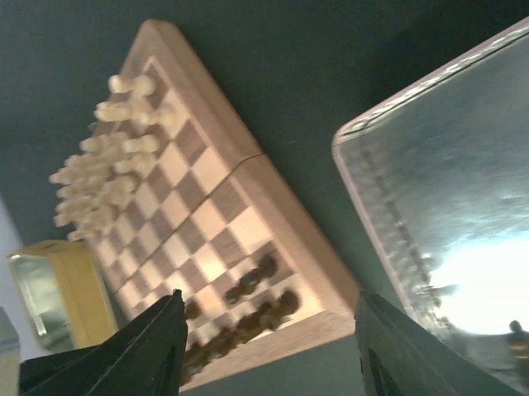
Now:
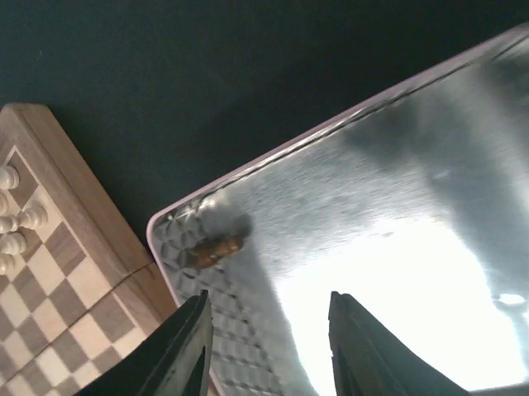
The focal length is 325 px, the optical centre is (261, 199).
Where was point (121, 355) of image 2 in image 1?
[235, 236]
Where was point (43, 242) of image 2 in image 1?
[172, 140]
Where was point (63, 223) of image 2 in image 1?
[189, 119]
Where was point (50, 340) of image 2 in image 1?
[175, 226]
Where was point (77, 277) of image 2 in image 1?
[199, 166]
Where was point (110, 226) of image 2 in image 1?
[228, 120]
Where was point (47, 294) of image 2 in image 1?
[174, 185]
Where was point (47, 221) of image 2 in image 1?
[176, 119]
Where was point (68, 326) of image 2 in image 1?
[190, 212]
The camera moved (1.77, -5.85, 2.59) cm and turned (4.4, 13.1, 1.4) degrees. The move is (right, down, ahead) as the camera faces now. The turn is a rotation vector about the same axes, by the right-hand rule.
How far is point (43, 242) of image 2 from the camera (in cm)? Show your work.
Match in image 1: (172, 140)
Lens distortion: small
With the camera's turn undone = (172, 140) rotated by (-4.4, -13.1, -1.4) degrees = (85, 164)
Disparity in y = 164 - 242 = -78 px
Pixels from centre = 164 - 199 = -35 px
Depth = (focal length · move down - pixels from centre · move ahead) / disparity = (325 · (-5.85) - (-35) · 2.59) / (-78) = (-1901.25 - (-90.65)) / (-78) = -1810.6 / (-78) = 23.2 cm
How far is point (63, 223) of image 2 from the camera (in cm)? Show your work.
Match in image 1: (189, 119)
Lens distortion: small
With the camera's turn undone = (189, 119) rotated by (-4.4, -13.1, -1.4) degrees = (105, 143)
Disparity in y = 143 - 223 = -80 px
Pixels from centre = 143 - 199 = -56 px
Depth = (focal length · move down - pixels from centre · move ahead) / disparity = (325 · (-5.85) - (-56) · 2.59) / (-80) = (-1901.25 - (-145.04)) / (-80) = -1756.21 / (-80) = 22.0 cm
